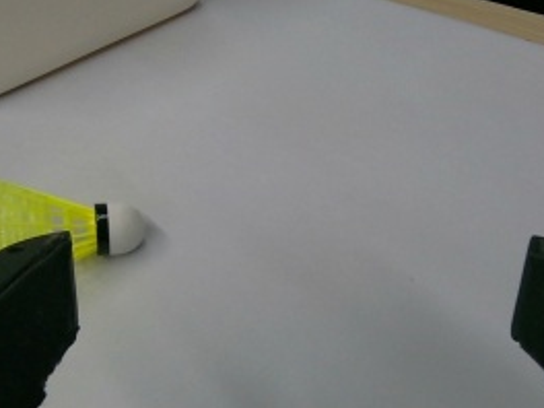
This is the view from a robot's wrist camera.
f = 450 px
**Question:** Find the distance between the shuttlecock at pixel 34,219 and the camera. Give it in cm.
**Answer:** 19.4

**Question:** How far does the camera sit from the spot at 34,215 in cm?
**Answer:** 19.5

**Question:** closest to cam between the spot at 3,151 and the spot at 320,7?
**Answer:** spot at 3,151

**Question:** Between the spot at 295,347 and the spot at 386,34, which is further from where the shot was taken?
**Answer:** spot at 386,34

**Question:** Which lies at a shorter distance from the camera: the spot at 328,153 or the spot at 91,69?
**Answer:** spot at 328,153

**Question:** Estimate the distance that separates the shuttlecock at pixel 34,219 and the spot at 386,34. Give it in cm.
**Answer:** 30.0

